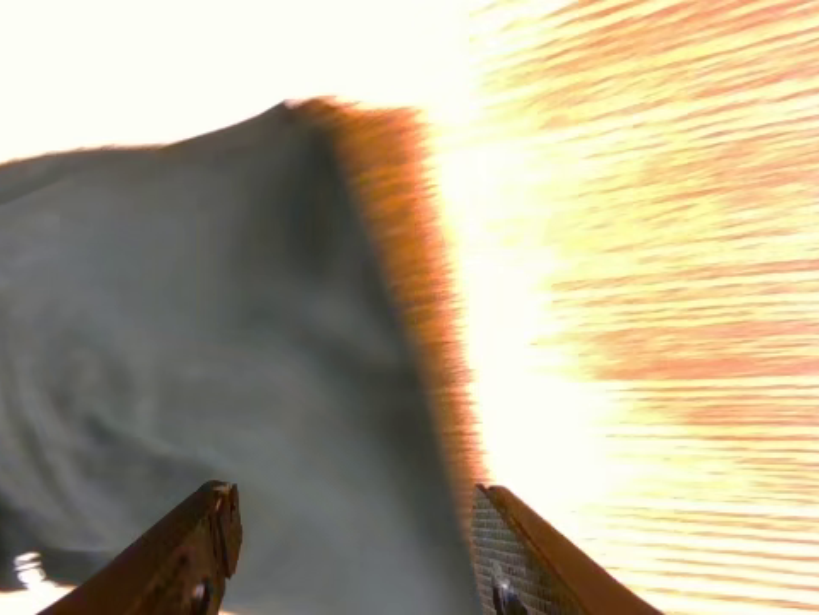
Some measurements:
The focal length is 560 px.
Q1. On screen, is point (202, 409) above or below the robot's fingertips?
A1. Point (202, 409) appears above the robot's fingertips in the photo.

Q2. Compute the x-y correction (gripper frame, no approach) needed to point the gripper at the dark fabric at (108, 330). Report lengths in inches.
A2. Go 3.7 in left and 0.9 in down.

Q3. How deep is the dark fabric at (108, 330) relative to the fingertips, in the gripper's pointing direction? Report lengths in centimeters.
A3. Still 11.2 cm.

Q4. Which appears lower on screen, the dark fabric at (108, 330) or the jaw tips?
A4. The jaw tips are lower in the 2D image.

